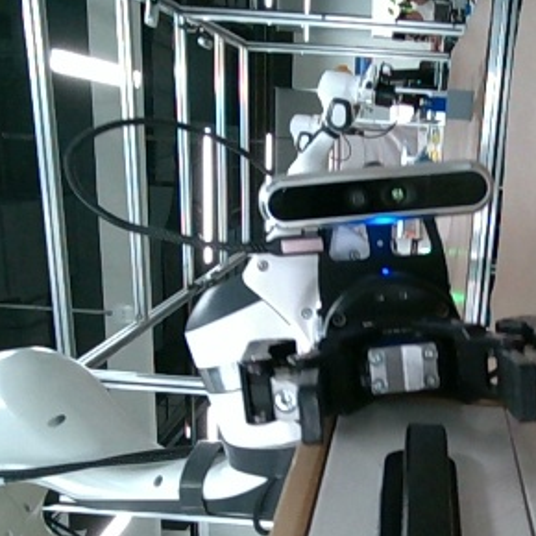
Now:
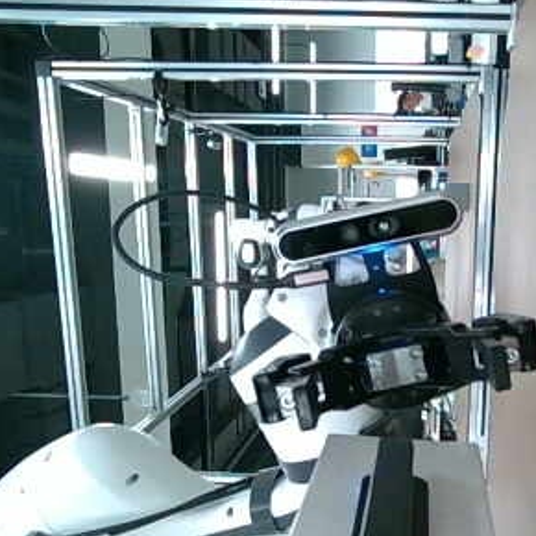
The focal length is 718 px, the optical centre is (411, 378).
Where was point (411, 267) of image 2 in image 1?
moved
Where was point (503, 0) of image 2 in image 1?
out of view
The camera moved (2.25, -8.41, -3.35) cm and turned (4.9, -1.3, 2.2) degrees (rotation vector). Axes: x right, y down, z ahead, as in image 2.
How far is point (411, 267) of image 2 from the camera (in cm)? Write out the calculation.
Match in image 1: it moved, so can't triangulate
Depth by eye ~ 36.8 cm
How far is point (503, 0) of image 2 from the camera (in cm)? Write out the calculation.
Match in image 1: out of view, so can't triangulate
Depth by eye ~ 122.8 cm
